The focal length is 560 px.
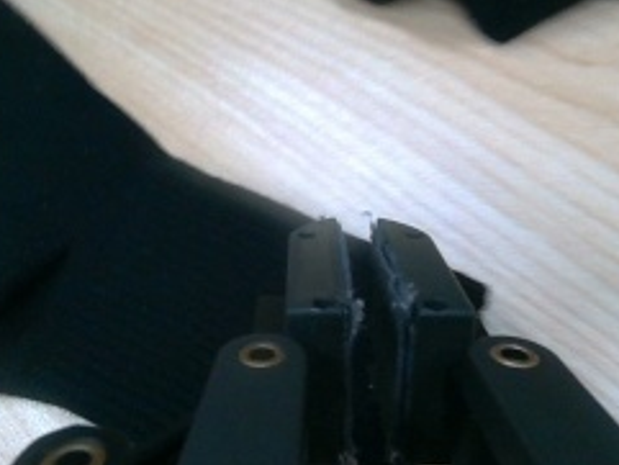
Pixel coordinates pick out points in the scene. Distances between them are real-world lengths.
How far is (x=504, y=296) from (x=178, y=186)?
0.10m

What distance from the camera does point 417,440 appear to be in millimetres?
80

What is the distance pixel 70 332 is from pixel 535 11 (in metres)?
0.16

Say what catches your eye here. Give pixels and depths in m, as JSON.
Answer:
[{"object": "sock", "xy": [16, 222], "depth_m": 0.164}]

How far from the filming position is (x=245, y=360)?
0.07 metres

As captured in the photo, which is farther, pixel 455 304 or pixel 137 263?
pixel 137 263

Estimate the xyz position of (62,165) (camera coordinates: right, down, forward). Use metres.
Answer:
(-0.077, -0.021, 0.174)

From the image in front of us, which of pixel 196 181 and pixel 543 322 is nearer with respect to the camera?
pixel 543 322

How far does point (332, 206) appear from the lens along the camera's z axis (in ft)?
0.52

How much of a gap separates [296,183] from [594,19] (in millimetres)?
108

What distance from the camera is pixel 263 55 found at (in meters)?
0.19

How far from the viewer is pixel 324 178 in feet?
0.53

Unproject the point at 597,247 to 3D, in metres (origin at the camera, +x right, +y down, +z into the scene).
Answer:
(0.073, 0.004, 0.142)

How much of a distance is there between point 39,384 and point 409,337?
0.313ft

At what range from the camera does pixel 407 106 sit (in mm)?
171

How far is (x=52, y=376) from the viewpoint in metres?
0.13

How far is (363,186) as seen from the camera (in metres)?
0.16
